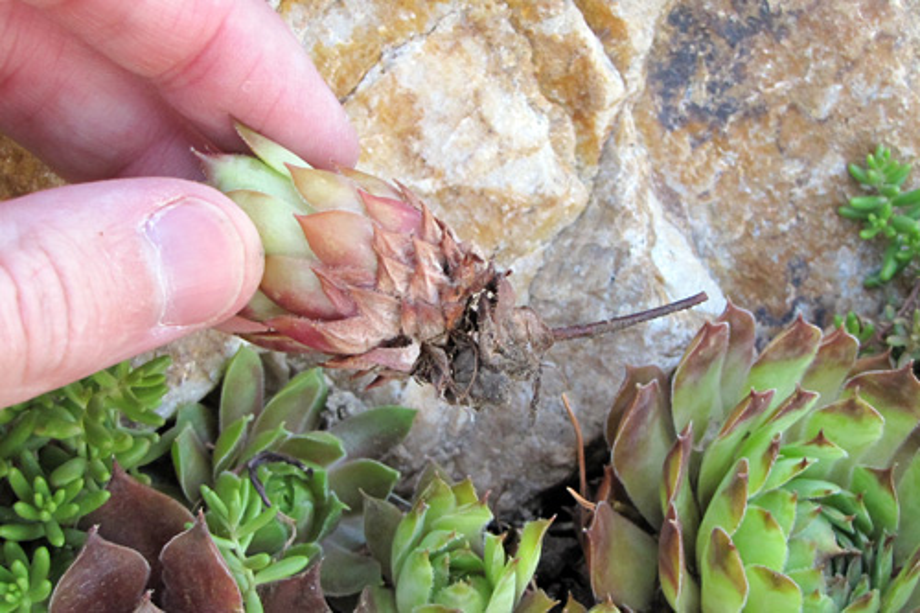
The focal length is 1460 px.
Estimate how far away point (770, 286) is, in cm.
29.1
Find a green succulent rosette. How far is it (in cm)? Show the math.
Position in the image: (286, 477)
Opposite edges: (221, 387), (376, 582)
Size in the image = √((376 - 221)² + (582 - 387)²) = 249 px
Real size ≈ 4.0 cm
Distance = focal length × real size / size in the image = 1460 × 4.0 / 249 = 23.5 cm
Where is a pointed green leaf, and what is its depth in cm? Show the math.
Position in the image: (644, 450)
Opposite edges: (643, 516), (648, 383)
Size in the image = √((648 - 643)² + (516 - 383)²) = 133 px
Real size ≈ 2.2 cm
Distance = focal length × real size / size in the image = 1460 × 2.2 / 133 = 24.2 cm
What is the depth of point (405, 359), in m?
0.215
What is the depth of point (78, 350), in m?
0.191
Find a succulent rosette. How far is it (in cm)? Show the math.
Position in the image: (372, 277)
Opposite edges: (203, 159), (527, 376)
Size in the image = √((527 - 203)² + (376 - 159)²) = 390 px
Real size ≈ 5.6 cm
Distance = focal length × real size / size in the image = 1460 × 5.6 / 390 = 21.0 cm
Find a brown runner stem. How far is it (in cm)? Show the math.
Position in the image: (624, 319)
Opposite edges: (552, 337), (707, 299)
Size in the image = √((707 - 552)² + (337 - 299)²) = 160 px
Real size ≈ 2.5 cm
Distance = focal length × real size / size in the image = 1460 × 2.5 / 160 = 22.8 cm
